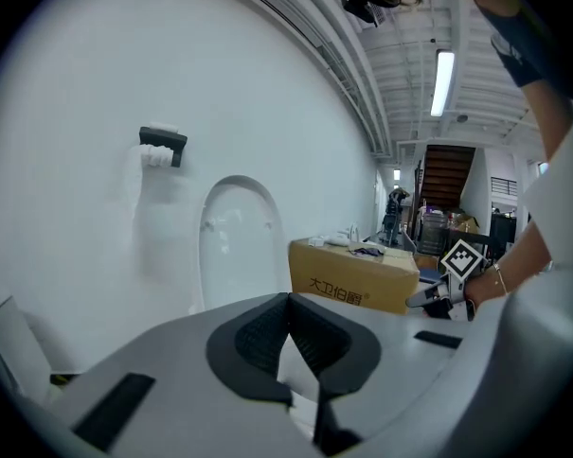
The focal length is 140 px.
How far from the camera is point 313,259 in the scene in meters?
0.896

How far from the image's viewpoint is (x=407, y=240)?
1.049 meters

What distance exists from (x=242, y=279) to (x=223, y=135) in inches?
25.06

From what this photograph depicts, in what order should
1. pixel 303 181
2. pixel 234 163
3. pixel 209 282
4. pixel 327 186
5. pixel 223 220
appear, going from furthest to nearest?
1. pixel 327 186
2. pixel 303 181
3. pixel 234 163
4. pixel 223 220
5. pixel 209 282

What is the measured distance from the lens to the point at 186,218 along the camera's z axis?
515 millimetres

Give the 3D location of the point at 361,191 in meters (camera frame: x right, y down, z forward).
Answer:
(1.338, -0.667, 2.346)

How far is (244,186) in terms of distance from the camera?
0.503 m

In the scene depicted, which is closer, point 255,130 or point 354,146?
point 255,130

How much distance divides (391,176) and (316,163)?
4768 mm

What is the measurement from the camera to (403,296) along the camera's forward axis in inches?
21.68

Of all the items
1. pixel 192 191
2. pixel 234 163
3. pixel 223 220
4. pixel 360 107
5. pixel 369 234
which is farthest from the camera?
pixel 369 234

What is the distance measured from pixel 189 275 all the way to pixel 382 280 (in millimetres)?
908

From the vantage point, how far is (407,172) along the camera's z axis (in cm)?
380.3

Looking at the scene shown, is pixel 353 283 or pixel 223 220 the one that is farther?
pixel 353 283

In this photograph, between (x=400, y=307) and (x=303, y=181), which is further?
(x=303, y=181)

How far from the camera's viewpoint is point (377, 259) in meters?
0.720

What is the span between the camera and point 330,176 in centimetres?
136.5

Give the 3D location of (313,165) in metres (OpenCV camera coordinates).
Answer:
(0.221, -0.534, 1.122)

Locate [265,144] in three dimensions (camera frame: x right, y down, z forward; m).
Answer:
(-0.120, -0.488, 0.746)

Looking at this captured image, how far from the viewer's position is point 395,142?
7.757ft

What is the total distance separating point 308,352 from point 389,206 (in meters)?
4.445

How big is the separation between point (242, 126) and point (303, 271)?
3.071 feet

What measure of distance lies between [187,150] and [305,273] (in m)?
0.937
